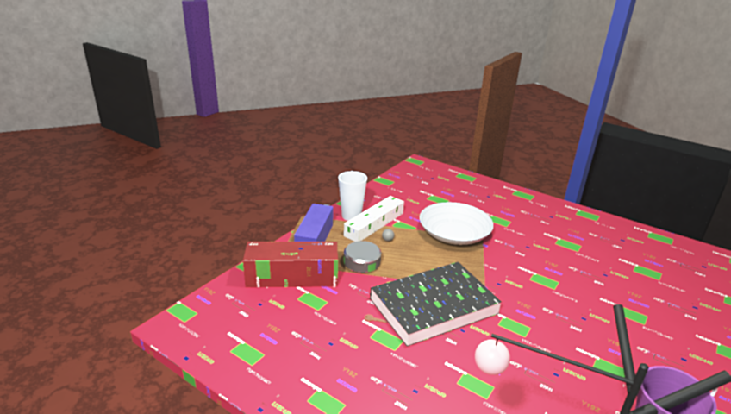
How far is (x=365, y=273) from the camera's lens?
1161mm

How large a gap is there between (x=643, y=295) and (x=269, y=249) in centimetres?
81.6

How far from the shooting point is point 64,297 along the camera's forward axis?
222.8 centimetres

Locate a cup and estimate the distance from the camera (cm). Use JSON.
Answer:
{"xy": [352, 193], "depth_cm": 130.4}

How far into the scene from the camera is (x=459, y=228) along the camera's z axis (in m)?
1.333

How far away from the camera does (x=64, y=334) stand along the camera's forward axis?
2044 mm

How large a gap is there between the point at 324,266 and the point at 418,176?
606 millimetres

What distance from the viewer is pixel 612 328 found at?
40.87 inches

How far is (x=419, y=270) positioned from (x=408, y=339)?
0.241 m

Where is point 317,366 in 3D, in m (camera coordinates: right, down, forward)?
(-0.085, 0.283, 0.922)

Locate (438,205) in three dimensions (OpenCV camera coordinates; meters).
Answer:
(0.192, -0.003, 1.369)

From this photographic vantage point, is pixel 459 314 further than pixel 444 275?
No

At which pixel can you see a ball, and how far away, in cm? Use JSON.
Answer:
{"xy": [492, 357], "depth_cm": 63.2}

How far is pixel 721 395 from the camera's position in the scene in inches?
35.46

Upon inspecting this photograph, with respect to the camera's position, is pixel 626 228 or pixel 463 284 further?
pixel 626 228

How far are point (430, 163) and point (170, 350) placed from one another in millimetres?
1012

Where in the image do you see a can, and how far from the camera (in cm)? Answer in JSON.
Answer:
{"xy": [362, 256], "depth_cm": 115.8}

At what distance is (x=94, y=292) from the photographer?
7.428 feet

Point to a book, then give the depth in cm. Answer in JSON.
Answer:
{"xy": [434, 302], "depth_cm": 103.8}

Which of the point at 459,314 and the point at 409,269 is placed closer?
the point at 459,314

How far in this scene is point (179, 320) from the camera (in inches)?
39.79
